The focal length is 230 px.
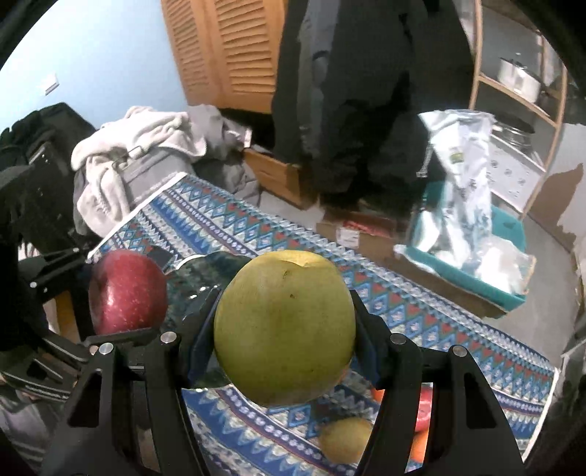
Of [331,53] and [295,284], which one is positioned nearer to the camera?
[295,284]

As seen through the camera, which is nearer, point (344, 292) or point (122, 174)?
point (344, 292)

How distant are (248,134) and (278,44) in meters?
0.515

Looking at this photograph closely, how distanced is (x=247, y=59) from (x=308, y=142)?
1.290 feet

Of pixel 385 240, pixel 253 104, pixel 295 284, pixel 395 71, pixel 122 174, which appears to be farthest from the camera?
pixel 253 104

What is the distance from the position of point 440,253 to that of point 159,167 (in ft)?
2.569

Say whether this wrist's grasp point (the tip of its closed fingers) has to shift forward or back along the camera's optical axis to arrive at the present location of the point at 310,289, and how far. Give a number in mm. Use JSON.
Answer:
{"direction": "back", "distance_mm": 55}

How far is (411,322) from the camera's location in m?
0.297

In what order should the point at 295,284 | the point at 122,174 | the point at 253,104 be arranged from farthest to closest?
the point at 253,104, the point at 122,174, the point at 295,284

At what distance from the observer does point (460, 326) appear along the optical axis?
263 mm

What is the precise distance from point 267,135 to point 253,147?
0.313 feet

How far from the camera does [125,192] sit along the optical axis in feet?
1.683

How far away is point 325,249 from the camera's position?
40.3 centimetres

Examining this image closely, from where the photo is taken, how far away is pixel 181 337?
0.074 meters

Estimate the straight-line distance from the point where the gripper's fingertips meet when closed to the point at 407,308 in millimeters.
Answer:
277

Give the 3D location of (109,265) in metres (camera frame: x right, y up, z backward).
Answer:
(-0.118, -0.019, -0.119)

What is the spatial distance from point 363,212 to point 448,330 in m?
0.572

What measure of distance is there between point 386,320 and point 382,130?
427 millimetres

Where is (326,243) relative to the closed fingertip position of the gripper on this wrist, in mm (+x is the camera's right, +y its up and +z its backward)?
(78, 25, -280)

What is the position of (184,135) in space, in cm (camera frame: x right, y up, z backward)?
(-30.0, 30.9, -59.1)

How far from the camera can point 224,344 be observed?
7.7 cm

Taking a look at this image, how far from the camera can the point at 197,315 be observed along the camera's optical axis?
90 mm

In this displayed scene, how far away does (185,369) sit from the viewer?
0.061 m

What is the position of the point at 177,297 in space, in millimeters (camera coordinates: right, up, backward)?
(-204, -115, -390)

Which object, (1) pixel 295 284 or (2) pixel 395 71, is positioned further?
(2) pixel 395 71

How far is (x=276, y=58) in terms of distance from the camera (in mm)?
518

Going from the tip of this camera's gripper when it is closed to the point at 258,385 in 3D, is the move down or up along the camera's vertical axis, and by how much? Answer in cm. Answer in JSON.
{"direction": "down", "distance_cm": 1.8}
